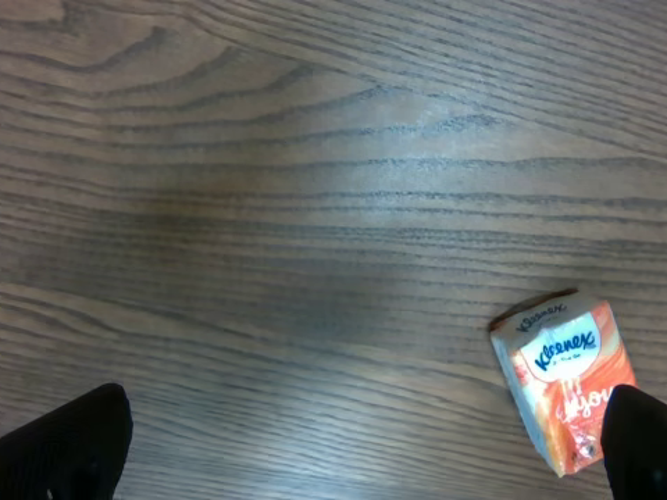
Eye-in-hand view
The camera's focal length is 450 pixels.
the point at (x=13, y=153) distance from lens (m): 0.197
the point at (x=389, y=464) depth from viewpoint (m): 0.231
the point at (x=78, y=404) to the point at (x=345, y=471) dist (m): 0.177
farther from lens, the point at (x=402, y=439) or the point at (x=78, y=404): point at (x=402, y=439)
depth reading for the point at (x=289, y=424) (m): 0.225
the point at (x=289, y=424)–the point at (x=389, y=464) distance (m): 0.057
